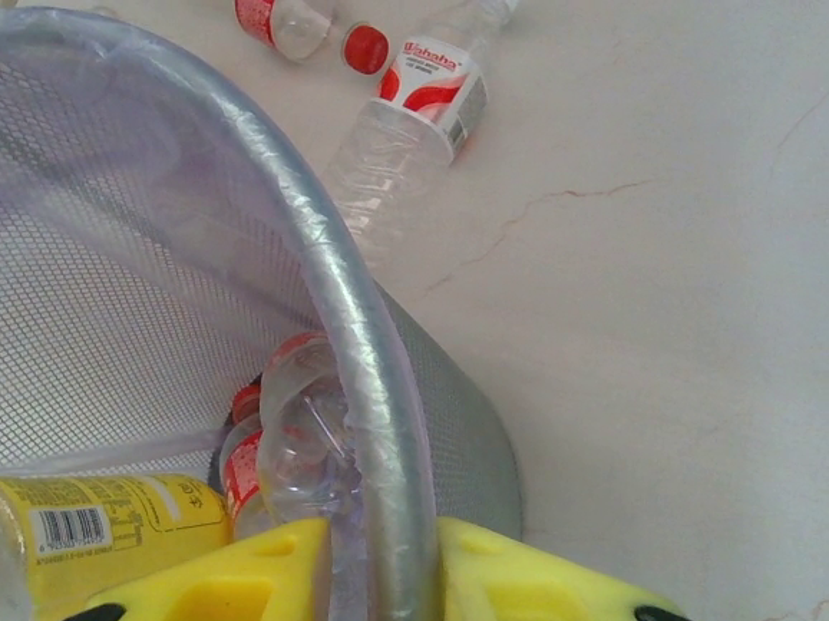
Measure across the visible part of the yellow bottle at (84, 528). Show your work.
Physical span ≈ 8.4 cm
Endpoints: (15, 556), (202, 483)
Apparent span = √((202 − 15)² + (556 − 483)²) = 201 px
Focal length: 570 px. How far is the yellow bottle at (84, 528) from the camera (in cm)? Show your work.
Depth = focal length × physical span ÷ apparent span = 570 × 8.4 ÷ 201 = 23.8 cm
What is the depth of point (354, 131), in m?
0.36
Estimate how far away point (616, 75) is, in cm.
36.3
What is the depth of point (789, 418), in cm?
29.2
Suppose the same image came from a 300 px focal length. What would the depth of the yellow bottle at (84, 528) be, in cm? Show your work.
Depth = focal length × physical span ÷ apparent span = 300 × 8.4 ÷ 201 = 12.5 cm
